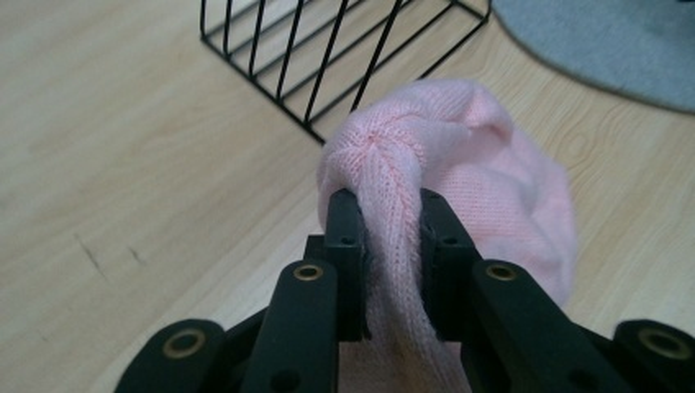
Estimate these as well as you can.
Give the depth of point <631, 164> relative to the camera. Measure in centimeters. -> Depth: 25.8 centimeters.
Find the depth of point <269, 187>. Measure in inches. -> Roughly 9.6 inches from the viewpoint.
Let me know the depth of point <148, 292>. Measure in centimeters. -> Maybe 21.5 centimeters.
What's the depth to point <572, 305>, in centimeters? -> I'd say 21.8 centimeters.
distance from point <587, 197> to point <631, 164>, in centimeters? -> They're about 4.8 centimeters apart.
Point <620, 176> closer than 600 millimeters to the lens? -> Yes
